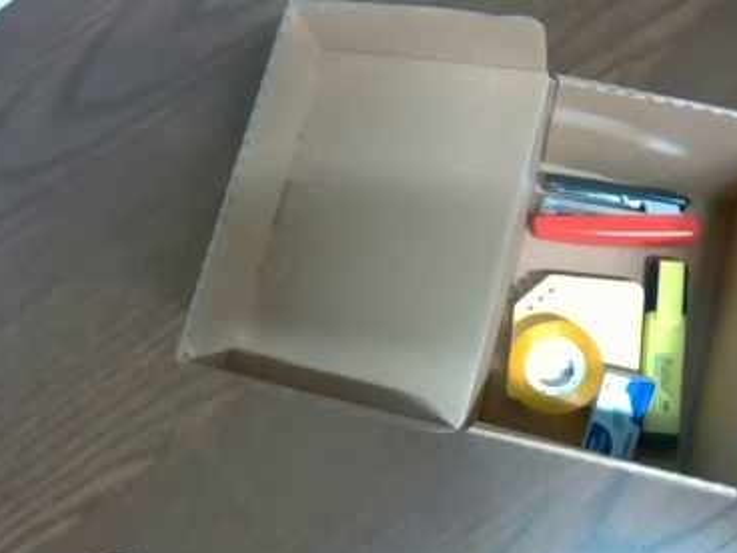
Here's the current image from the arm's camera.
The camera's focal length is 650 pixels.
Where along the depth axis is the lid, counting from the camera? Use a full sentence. The lid appears at a camera distance of 13.0 inches.
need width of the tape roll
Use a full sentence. The breadth of the tape roll is about 2.2 inches.
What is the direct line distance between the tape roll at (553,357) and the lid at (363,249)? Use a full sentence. The straight-line distance between the tape roll at (553,357) and the lid at (363,249) is 5.4 inches.
